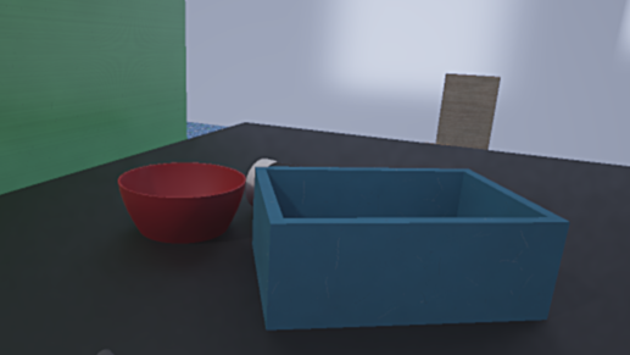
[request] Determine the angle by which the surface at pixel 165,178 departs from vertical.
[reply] ~15 degrees.
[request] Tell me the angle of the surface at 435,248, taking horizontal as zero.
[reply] ~90 degrees.
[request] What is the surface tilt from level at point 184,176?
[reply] ~76 degrees.
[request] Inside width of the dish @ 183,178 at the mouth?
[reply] ~10 cm.
